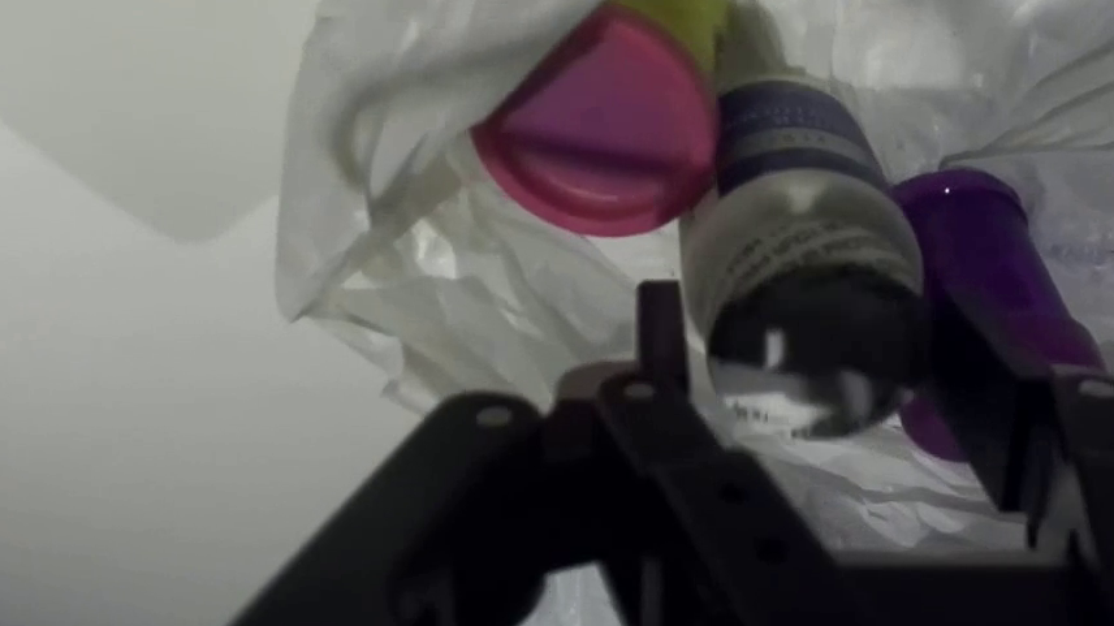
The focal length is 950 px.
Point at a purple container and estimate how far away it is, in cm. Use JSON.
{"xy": [959, 203], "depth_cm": 23.3}
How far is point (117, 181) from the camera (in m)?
0.295
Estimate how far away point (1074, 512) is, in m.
0.098
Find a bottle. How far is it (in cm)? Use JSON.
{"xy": [797, 240], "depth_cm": 17.4}
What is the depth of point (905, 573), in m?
0.095
